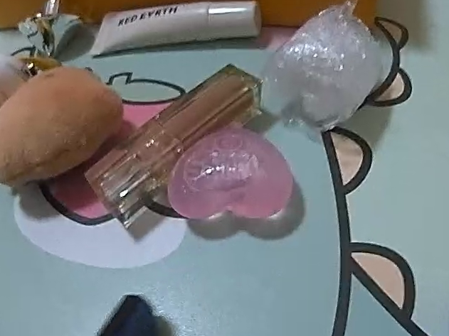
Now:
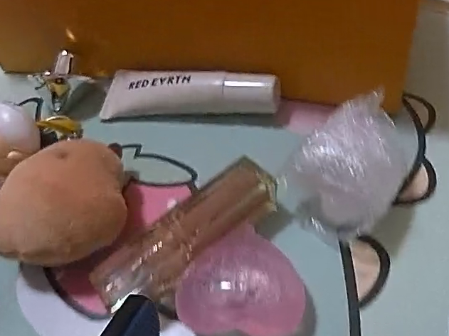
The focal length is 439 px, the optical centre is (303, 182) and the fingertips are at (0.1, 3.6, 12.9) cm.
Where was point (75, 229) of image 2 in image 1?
[67, 141]
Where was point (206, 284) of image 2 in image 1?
[197, 171]
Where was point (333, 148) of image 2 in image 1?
[311, 44]
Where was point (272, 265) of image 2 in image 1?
[260, 154]
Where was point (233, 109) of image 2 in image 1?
[217, 34]
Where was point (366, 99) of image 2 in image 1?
[340, 7]
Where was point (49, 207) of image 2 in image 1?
[40, 126]
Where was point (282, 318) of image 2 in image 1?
[271, 202]
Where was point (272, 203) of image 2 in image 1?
[256, 108]
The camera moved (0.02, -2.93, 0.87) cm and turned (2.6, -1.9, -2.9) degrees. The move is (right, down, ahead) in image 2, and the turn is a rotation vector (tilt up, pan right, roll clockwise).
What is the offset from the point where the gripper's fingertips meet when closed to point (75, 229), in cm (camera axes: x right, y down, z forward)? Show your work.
Same point in image 1: (67, 141)
Lens distortion: too large to triangulate
Estimated depth ≈ 12.4 cm
Right of the camera ≈ -7.2 cm
Down from the camera ≈ 1.5 cm
From the fingertips = (right, down, depth) − fingertips = (-7.2, 1.5, 12.4) − (0.1, 3.6, 12.9) = (-7.3, -2.1, -0.5) cm
Between the fingers? no
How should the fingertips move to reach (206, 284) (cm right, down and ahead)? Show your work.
Same point in image 1: (197, 171)
Lens distortion: small
With the camera's turn undone = (197, 171) rotated by (-2.6, 1.9, 2.9) degrees = (213, 186)
Parallax in y = 186 − 284 = -98 px
Pixels from centre = 186 − 182 = 4 px
Depth = (focal length × move down − pixels from centre × move ahead) / parallax = (439 × (-2.93) − 4 × 0.87) / (-98) = (-1286.27 − 3.48) / (-98) = -1289.75 / (-98) = 13.2 cm
Right of the camera ≈ -3.0 cm
Down from the camera ≈ 3.2 cm
From the fingertips = (right, down, depth) − fingertips = (-3.0, 3.2, 13.2) − (0.1, 3.6, 12.9) = (-3.1, -0.4, 0.3) cm
Between the fingers? maybe
